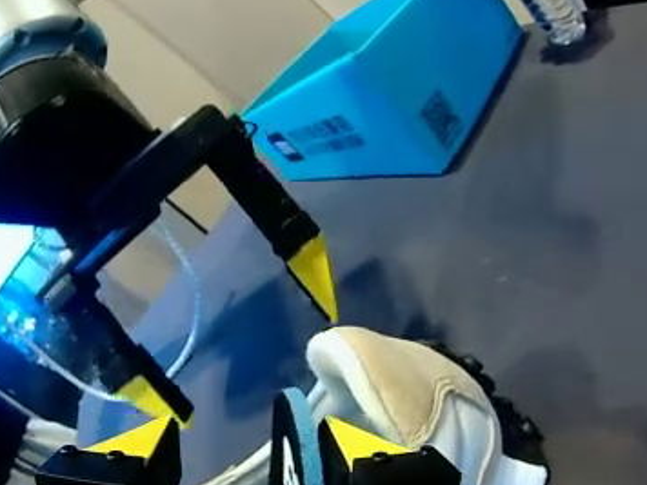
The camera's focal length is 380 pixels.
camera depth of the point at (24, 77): 8.6 cm
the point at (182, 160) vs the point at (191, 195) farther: The point at (191, 195)
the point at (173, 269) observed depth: 181.6 cm
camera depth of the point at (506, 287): 22.8 cm
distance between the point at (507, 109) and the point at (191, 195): 157.4 cm
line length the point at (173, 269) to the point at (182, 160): 181.2 cm
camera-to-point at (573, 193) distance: 23.2 cm
